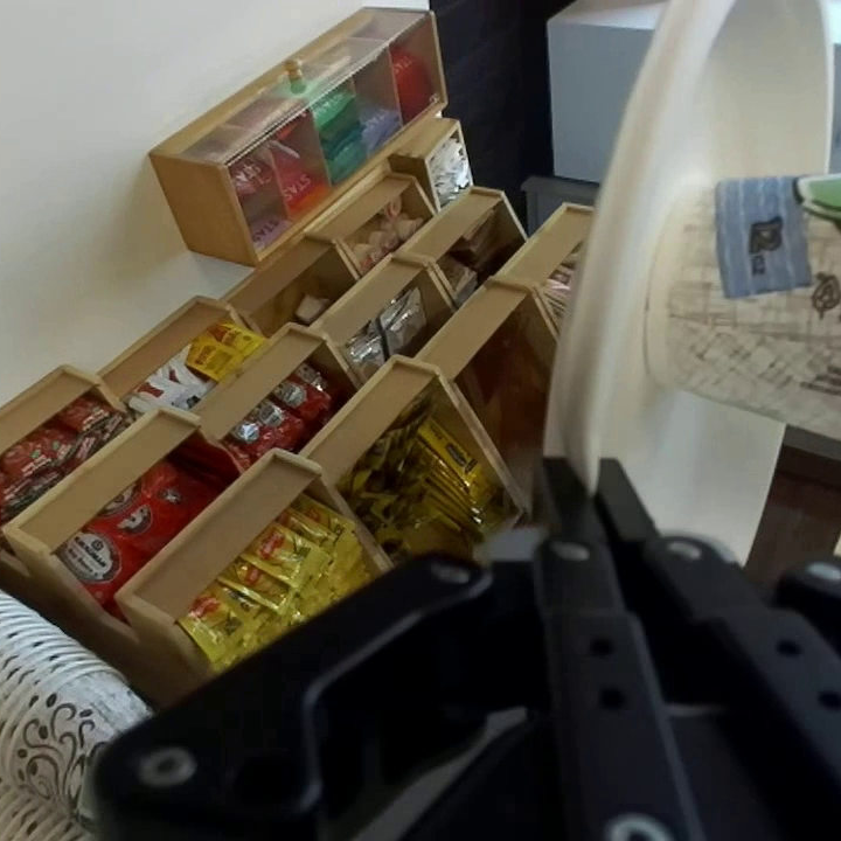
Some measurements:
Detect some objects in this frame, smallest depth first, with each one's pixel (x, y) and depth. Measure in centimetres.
1. wooden condiment organizer: [164, 591]; 58.0 cm
2. wooden condiment organizer: [36, 536]; 63.7 cm
3. wooden condiment organizer: [192, 166]; 78.6 cm
4. wooden condiment organizer: [293, 346]; 82.0 cm
5. wooden condiment organizer: [151, 352]; 84.8 cm
6. wooden condiment organizer: [498, 349]; 89.2 cm
7. wooden condiment organizer: [397, 273]; 93.0 cm
8. wooden condiment organizer: [268, 299]; 93.5 cm
9. wooden condiment organizer: [477, 206]; 101.4 cm
10. wooden condiment organizer: [342, 224]; 102.1 cm
11. wooden condiment organizer: [411, 157]; 107.2 cm

